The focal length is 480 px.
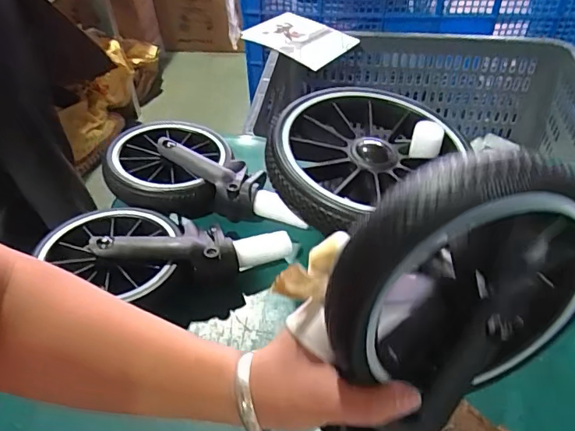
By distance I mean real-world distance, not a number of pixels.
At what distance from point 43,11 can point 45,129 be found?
222 mm

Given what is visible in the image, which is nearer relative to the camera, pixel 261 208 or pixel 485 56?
pixel 261 208

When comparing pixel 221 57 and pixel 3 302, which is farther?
pixel 221 57

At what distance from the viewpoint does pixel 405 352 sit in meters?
0.297

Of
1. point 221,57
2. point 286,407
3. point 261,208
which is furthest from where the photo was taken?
point 221,57

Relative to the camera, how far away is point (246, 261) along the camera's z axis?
53.8 cm

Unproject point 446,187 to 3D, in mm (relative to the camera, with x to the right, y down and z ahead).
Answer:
(77, -13, 233)

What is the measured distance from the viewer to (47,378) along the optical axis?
0.311 meters

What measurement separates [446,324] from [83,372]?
229 mm

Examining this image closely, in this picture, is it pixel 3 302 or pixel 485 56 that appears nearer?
pixel 3 302

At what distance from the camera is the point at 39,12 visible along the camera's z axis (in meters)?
0.898

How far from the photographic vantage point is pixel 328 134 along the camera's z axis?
53.3 cm

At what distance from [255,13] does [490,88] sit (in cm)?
58.5

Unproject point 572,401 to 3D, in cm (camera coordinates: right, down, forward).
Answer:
(25.5, 16.7, 43.1)

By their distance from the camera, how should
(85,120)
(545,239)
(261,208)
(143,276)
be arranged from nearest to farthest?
(545,239) < (143,276) < (261,208) < (85,120)

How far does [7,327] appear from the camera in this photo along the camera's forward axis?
11.74 inches

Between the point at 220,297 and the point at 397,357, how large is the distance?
0.918 ft

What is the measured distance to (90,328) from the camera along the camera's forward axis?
31.1 cm

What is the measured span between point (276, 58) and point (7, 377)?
76.4 cm

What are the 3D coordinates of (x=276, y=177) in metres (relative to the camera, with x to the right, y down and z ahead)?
(-0.011, -0.038, 0.479)

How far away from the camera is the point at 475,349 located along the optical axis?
28.8 cm

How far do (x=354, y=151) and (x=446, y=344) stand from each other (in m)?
0.279

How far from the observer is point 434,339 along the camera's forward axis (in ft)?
0.948
